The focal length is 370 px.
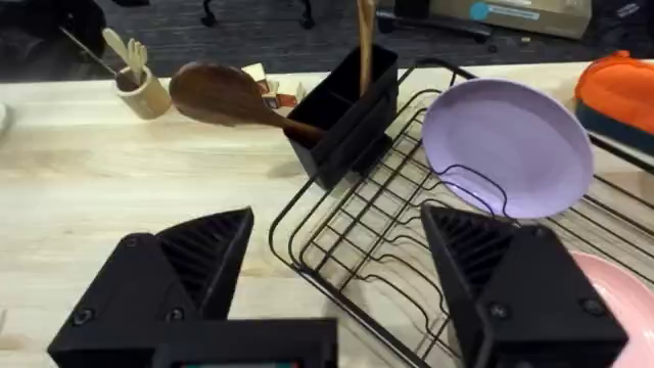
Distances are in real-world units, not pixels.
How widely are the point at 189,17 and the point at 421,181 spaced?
2042 mm

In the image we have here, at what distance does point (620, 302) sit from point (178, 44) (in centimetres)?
213.1

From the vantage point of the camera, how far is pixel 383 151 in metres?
0.477

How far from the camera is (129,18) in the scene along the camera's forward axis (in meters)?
2.119

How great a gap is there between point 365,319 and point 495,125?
0.822ft

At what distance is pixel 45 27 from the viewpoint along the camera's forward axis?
3.987 feet

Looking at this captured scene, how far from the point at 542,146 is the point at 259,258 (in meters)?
0.345

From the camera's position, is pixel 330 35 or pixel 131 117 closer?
pixel 131 117

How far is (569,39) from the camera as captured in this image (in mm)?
1803

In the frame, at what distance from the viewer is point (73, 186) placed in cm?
54.1

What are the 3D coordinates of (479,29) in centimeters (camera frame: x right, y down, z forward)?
(72.0, -72.8, 181.4)

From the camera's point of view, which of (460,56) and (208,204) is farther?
(460,56)

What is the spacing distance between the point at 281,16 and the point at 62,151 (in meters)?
1.669

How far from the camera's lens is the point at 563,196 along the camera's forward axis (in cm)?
38.7

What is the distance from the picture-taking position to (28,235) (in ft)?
1.681

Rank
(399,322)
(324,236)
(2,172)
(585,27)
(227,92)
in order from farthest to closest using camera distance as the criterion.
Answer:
(585,27) → (2,172) → (324,236) → (399,322) → (227,92)

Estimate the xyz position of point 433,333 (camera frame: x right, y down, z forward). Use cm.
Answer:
(11.2, 17.1, 41.1)

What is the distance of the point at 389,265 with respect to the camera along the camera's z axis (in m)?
0.448

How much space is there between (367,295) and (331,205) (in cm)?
12.3

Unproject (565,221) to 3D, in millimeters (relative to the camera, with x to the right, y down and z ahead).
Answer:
(284, 52, 453)

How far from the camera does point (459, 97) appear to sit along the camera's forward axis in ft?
1.320

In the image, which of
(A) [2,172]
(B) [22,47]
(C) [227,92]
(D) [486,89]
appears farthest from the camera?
(B) [22,47]

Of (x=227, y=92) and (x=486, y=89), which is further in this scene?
(x=486, y=89)
